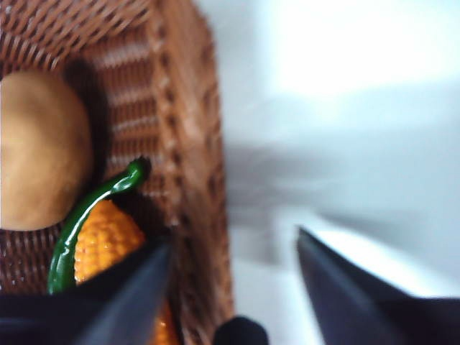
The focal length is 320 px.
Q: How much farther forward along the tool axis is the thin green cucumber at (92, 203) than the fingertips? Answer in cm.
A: 5.9cm forward.
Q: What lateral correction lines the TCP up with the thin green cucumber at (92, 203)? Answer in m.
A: It comes to 0.081m left.
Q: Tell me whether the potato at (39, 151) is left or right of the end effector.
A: Left, I think.
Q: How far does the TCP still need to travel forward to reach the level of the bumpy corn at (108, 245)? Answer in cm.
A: Looks like 3.1cm.
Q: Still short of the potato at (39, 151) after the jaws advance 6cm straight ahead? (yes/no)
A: No.
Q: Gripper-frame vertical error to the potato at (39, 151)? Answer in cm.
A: Move the gripper 2.3cm up.
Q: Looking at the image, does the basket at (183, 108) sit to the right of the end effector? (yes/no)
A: No.
